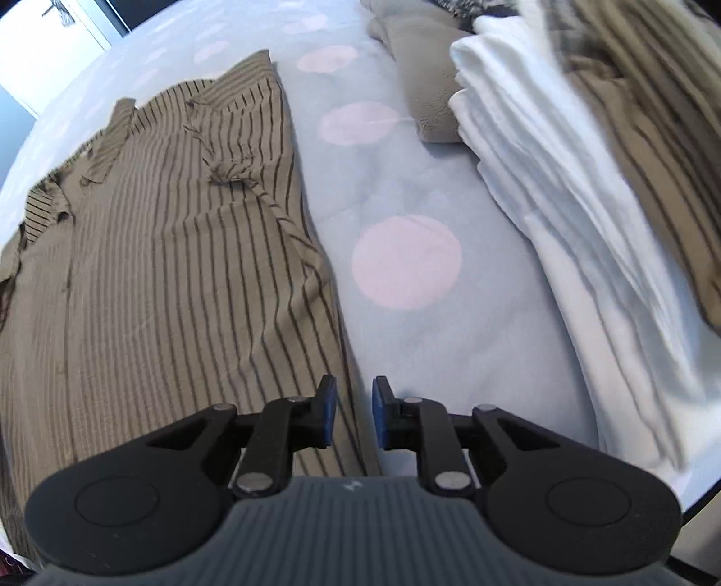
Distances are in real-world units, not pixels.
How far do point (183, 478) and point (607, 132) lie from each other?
0.164m

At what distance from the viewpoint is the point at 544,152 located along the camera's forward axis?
118 mm

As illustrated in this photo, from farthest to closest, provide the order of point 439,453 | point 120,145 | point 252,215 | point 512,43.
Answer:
point 120,145
point 252,215
point 512,43
point 439,453

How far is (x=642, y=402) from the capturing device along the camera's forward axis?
0.104 m

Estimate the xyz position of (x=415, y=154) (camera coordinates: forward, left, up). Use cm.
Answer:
(24.6, -4.2, 12.0)

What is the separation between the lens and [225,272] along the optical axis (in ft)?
0.742

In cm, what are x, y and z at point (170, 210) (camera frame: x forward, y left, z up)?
(26.6, 17.5, 8.8)

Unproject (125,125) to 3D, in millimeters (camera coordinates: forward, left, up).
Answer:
(354, 349, 266)

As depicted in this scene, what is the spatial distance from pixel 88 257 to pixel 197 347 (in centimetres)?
21.2

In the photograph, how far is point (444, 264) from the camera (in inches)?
8.37

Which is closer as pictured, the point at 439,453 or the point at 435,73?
the point at 439,453

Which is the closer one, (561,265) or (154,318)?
(561,265)

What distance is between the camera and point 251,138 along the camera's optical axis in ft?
0.895

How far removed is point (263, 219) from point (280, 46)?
0.320 meters

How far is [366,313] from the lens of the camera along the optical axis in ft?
0.697

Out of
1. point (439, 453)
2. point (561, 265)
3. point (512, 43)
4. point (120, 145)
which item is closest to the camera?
point (439, 453)

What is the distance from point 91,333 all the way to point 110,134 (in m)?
0.327

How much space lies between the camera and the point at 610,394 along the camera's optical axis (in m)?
0.118

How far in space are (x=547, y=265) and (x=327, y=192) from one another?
0.552ft

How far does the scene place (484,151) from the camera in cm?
17.8

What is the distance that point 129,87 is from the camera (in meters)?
0.461

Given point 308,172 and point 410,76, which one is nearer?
point 410,76

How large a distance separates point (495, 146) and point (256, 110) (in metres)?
0.246
